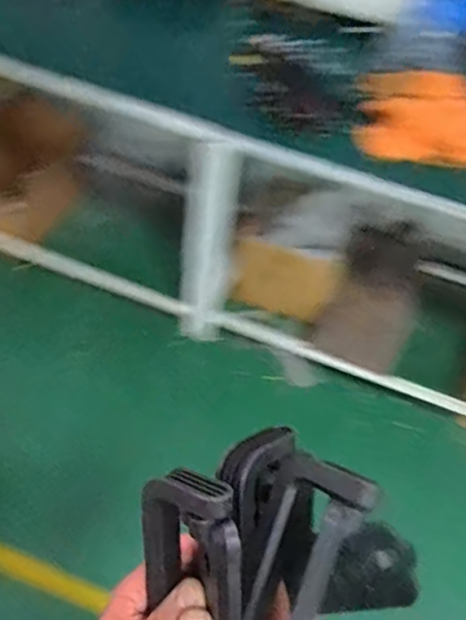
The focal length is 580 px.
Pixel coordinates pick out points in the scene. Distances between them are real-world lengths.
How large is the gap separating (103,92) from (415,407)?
146.3 centimetres

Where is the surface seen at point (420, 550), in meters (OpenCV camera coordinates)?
(0.597, 0.766, 1.794)

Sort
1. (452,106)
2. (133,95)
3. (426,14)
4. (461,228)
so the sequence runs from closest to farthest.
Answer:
(452,106), (426,14), (461,228), (133,95)

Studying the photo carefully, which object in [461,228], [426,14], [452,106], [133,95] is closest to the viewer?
[452,106]

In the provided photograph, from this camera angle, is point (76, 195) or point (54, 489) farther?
point (76, 195)

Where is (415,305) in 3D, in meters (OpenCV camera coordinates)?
(0.568, -0.006, 1.864)

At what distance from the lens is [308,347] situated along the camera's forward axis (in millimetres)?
1872

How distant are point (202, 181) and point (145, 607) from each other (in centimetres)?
127.4

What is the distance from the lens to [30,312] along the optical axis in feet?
6.234

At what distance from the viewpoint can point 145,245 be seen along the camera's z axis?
230.8cm

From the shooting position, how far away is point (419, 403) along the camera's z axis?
5.943 ft

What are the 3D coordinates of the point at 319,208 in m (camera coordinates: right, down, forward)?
(0.251, -0.288, 1.773)

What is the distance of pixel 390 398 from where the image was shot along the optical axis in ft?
5.955

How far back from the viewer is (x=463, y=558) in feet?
5.799

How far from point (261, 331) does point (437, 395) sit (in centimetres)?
58.5

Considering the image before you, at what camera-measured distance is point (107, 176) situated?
2.205 m

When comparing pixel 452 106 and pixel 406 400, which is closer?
pixel 452 106

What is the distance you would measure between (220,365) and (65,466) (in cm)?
63.1

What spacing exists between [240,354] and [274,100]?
0.746 meters

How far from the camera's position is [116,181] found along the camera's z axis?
222.2cm

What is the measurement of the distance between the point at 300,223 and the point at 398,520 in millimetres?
981

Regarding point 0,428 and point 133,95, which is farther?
point 133,95

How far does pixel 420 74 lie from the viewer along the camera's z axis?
1.326 metres
